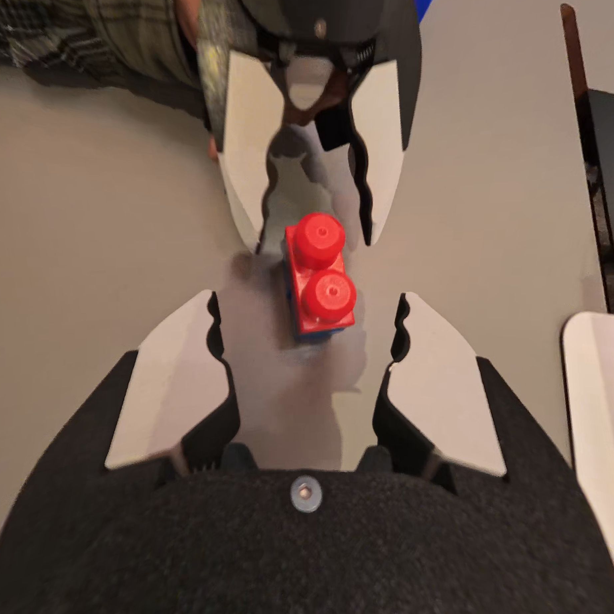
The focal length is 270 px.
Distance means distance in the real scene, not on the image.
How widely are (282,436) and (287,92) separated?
0.217 m

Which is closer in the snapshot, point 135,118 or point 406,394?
point 406,394

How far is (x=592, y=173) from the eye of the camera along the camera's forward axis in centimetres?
28.1

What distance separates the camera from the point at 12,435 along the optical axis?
16.7 cm

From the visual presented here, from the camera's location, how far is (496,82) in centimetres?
27.9

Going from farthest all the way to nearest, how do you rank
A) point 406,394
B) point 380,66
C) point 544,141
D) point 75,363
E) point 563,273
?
point 544,141
point 563,273
point 75,363
point 380,66
point 406,394

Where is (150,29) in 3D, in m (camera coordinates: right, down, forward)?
(-0.095, -0.169, 0.165)

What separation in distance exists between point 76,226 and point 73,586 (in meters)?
0.231

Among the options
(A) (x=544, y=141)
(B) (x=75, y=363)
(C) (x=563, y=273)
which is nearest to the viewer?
(B) (x=75, y=363)

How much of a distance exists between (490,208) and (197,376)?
28.7 centimetres

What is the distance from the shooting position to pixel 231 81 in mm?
123

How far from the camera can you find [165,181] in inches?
8.39

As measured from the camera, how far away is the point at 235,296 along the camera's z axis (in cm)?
20.3

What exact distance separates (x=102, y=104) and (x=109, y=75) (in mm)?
23

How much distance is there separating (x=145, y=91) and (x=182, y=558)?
309 millimetres

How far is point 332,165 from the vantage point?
9.28 inches

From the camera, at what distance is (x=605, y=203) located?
268 mm

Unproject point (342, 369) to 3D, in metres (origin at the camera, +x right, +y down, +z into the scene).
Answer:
(0.027, 0.048, 0.202)

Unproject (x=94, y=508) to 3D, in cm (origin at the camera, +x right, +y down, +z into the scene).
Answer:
(-4.0, 3.8, 5.0)

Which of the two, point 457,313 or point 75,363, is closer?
point 75,363

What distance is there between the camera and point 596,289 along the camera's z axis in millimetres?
245

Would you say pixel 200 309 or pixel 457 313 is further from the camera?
pixel 457 313

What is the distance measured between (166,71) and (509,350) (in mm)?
339
